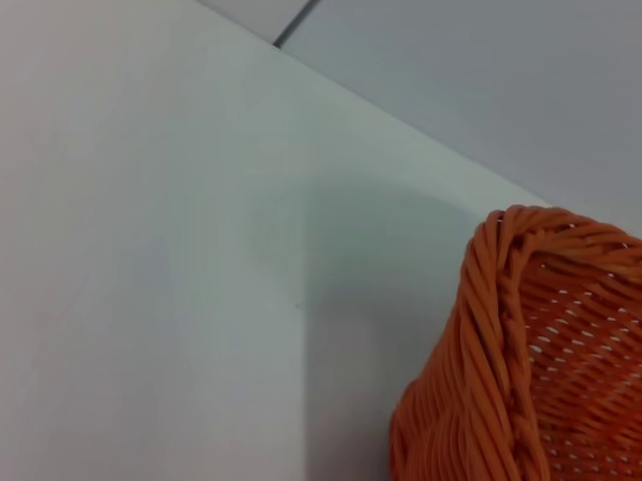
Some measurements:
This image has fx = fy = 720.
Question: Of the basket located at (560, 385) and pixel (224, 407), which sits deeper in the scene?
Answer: Checking the basket located at (560, 385) against pixel (224, 407), the farther from the camera turns out to be the basket located at (560, 385).

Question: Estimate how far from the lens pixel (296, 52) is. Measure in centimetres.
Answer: The depth of pixel (296, 52) is 35.0 cm.

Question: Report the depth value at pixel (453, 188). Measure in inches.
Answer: Pixel (453, 188) is at a depth of 15.2 in.

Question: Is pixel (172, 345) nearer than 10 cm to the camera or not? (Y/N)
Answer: N

